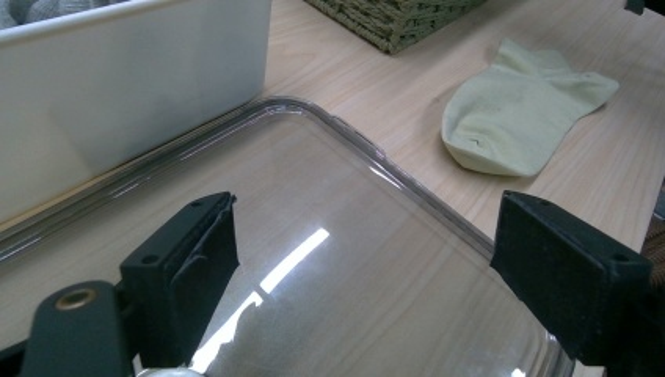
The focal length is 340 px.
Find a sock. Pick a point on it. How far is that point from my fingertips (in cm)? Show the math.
Where the fingertips would meet: pixel (363, 208), depth ≈ 11.2 cm
Sock: pixel (518, 106), depth ≈ 25.2 cm
Ahead = object depth − fingertip depth = 25.2 − 11.2 = 14.0 cm
Right of the fingertips ≈ 12.9 cm
Down from the fingertips ≈ -6.8 cm
Distance = √(ahead² + right² + down²) = √(14.0² + 12.9² + (-6.8)²) = 20.2 cm
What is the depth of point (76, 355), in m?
0.048
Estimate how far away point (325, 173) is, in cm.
18.4
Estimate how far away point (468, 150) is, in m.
0.197
